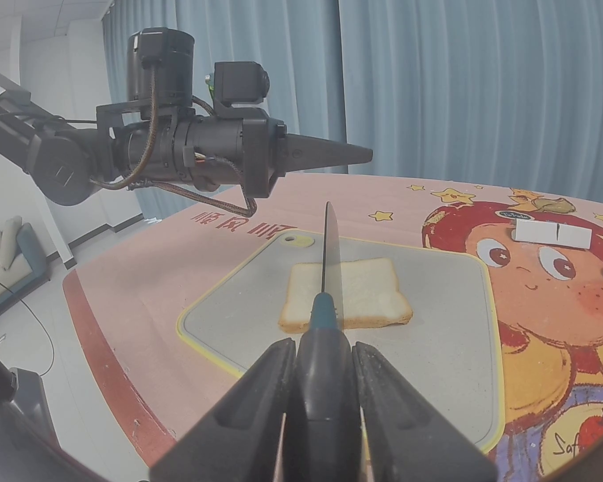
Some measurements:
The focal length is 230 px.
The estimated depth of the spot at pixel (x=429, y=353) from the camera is 134 millimeters.
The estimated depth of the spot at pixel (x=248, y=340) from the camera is 173 millimeters.
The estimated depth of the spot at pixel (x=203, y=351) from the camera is 168 millimeters.
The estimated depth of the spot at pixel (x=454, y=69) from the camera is 619 millimeters.
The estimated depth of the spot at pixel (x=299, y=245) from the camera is 286 millimeters.
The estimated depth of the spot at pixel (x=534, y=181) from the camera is 635 millimeters.
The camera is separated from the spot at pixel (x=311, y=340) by 82 millimeters.
